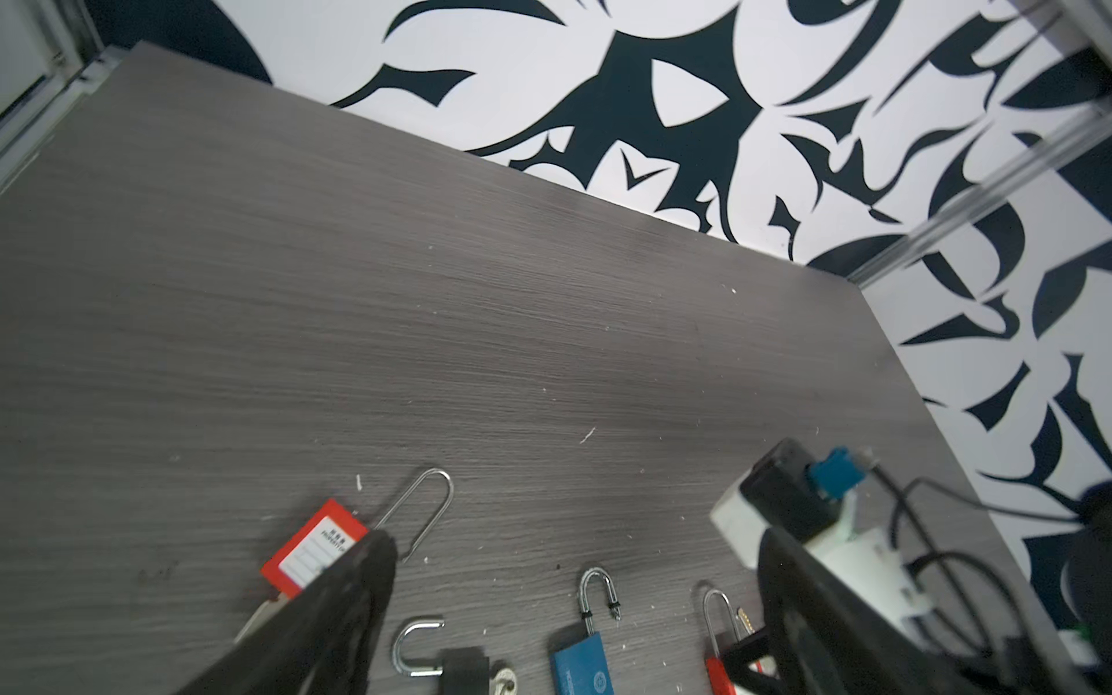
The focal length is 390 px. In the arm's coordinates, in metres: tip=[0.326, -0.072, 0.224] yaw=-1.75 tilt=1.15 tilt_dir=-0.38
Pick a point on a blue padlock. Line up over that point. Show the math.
Blue padlock: at (581, 672)
Spot straight below the gripper: (431, 610)
Error right in the picture ≈ 0.101 m
Error up in the picture ≈ -0.030 m
Picture right, in the arm's axes = (cos(yaw), sin(yaw)) = (cos(-1.75), sin(-1.75)) = (-0.178, -0.984)
Picture up, in the arm's axes = (-sin(yaw), cos(yaw)) = (0.984, -0.178)
Move = error right × picture right + error up × picture up = 0.101 × (-0.178, -0.984) + (-0.030) × (0.984, -0.178) = (-0.047, -0.094) m
New position = tip + move = (0.326, -0.072) + (-0.047, -0.094) = (0.279, -0.166) m
Distance to move = √((-0.047)² + (-0.094)²) = 0.105 m
Lined up before the move (within 0.02 m)? 0.105 ≥ 0.02, so no
